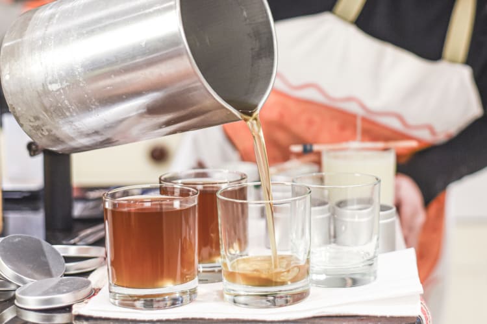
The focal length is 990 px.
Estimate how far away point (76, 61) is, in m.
0.838
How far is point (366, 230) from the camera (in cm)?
86.9
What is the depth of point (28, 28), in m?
0.880
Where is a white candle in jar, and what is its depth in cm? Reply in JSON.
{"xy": [365, 166], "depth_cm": 109.9}
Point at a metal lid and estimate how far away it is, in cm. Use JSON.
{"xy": [53, 293], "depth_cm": 81.0}
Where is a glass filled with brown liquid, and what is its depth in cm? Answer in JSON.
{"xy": [151, 245], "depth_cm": 80.4}
